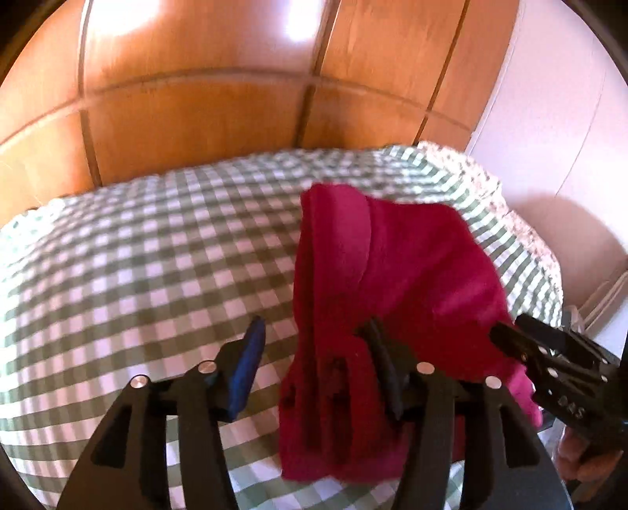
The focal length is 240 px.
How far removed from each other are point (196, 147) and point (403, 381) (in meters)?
0.415

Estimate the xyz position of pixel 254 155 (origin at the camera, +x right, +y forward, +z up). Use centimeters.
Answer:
(-8.8, 33.5, 16.2)

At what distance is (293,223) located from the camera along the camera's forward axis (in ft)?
0.795

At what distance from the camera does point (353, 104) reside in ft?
1.319

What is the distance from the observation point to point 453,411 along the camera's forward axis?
0.174ft

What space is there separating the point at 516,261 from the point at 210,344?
1.598 feet

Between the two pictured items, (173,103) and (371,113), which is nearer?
(173,103)

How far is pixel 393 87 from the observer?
0.397 metres

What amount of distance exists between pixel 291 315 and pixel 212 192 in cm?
16.7

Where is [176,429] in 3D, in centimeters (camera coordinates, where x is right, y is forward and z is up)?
(-8.1, 10.2, -10.0)

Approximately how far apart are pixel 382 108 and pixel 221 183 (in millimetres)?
390

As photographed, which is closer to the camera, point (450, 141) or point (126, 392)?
point (126, 392)

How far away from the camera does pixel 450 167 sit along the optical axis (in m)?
0.491

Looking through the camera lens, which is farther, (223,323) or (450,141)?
(450,141)

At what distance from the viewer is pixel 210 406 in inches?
2.41

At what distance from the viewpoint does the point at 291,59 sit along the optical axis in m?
0.289

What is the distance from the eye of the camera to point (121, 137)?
246mm

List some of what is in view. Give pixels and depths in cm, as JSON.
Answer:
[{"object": "bed", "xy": [130, 251], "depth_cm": 17.5}]
